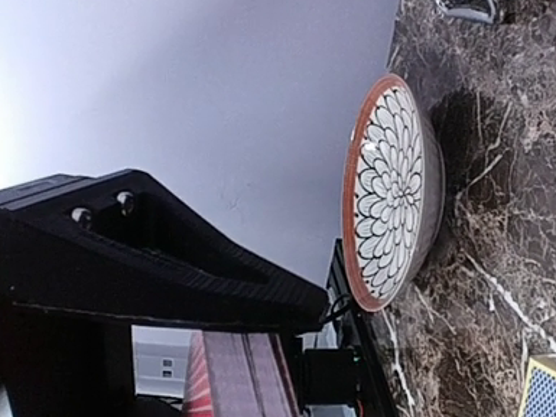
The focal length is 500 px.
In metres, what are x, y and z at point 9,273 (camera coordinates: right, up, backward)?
(-0.062, -0.014, -0.102)

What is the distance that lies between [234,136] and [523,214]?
1.306ft

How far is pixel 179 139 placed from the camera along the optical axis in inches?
23.31

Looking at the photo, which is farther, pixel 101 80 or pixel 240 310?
pixel 101 80

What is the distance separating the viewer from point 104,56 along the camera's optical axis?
536mm

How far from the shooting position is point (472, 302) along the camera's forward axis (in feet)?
1.015

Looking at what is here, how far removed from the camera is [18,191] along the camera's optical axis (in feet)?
0.399

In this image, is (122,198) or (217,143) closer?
(122,198)

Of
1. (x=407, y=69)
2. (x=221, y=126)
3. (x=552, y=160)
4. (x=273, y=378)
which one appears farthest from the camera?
(x=221, y=126)

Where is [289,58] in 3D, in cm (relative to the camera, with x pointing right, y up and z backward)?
(1.2, 17.4, -55.6)

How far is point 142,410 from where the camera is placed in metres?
0.173

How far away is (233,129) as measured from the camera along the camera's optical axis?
23.31 inches

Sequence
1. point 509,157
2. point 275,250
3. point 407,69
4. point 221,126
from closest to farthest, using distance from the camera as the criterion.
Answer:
point 509,157 < point 407,69 < point 221,126 < point 275,250

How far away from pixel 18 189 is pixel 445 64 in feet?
1.127

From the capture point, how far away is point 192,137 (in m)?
0.592

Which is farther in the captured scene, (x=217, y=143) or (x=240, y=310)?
(x=217, y=143)

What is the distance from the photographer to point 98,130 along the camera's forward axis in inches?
22.72

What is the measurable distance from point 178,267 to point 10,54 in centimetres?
54.4

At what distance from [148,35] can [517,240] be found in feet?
1.466

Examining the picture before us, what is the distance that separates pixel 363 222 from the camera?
49.3 cm

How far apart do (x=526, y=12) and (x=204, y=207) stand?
18.37 inches

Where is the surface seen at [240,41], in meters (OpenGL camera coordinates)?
(-0.045, 0.190, -0.542)

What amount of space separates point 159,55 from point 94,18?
9.0cm
